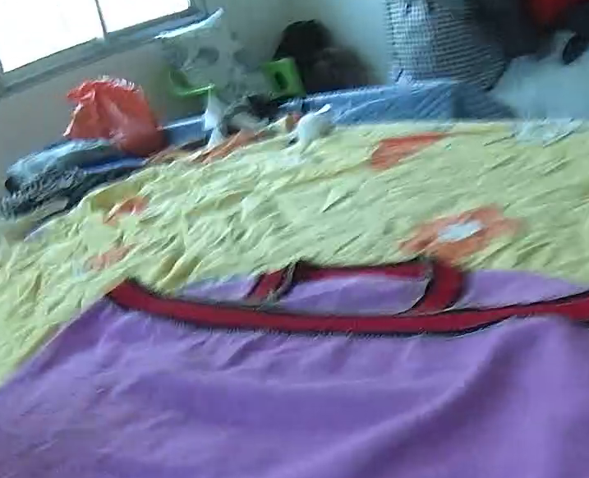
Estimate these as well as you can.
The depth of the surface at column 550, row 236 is 428 millimeters.
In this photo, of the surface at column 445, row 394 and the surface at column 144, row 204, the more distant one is the surface at column 144, row 204.
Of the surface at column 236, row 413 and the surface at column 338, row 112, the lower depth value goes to the surface at column 236, row 413.
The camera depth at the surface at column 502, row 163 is 627 millimeters.
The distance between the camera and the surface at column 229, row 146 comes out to 1111 millimeters.
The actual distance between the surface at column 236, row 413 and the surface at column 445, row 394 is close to 118 millimeters.
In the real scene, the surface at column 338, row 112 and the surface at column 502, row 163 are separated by 674 millimeters, point to point.
